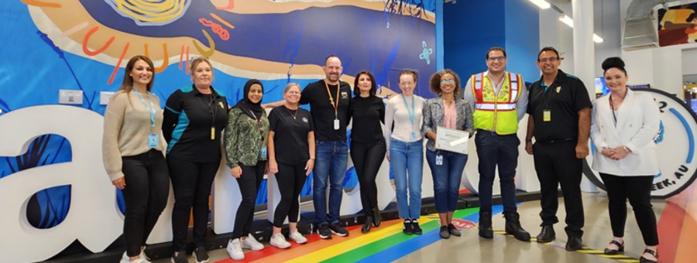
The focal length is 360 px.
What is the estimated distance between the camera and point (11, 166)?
2898mm

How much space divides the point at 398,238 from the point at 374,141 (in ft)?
3.12

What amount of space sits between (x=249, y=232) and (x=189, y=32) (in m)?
2.32

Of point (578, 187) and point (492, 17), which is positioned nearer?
point (578, 187)

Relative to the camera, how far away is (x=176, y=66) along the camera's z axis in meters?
3.83

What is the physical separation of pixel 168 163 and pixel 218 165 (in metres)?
0.35

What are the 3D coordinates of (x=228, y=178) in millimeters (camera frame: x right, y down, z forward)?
(-1085, 422, 3205)

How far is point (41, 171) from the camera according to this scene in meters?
2.56

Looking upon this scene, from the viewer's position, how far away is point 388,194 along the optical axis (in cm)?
416

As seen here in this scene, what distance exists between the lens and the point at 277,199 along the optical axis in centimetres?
342

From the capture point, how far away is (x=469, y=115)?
129 inches

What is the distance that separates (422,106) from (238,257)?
2.08m

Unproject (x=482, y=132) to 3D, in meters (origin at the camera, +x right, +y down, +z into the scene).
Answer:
(1.22, 0.01, 3.23)

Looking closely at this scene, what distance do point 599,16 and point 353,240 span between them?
13059 millimetres

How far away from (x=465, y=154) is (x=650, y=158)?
4.25 feet

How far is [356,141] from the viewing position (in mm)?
3365

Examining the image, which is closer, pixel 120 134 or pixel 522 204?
pixel 120 134

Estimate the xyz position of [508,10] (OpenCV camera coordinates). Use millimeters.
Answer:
(4162, -3154, 9258)

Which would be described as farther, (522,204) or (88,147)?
(522,204)

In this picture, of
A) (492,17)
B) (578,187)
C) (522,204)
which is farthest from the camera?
(492,17)

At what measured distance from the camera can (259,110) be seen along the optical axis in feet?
9.81

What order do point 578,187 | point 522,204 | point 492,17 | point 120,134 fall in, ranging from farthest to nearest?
point 492,17
point 522,204
point 578,187
point 120,134

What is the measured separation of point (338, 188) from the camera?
3.41 metres
